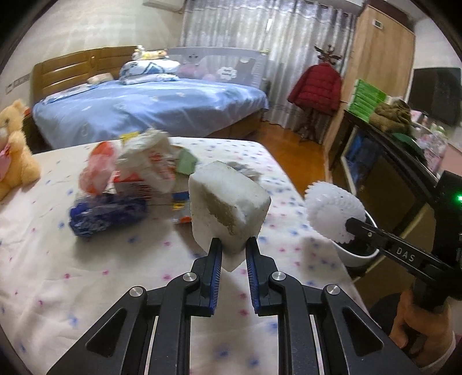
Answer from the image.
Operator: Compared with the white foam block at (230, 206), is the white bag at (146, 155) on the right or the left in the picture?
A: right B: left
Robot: B
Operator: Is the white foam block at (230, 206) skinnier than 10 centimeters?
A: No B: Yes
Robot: B
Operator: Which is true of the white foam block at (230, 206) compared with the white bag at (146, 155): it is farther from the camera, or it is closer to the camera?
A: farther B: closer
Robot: B
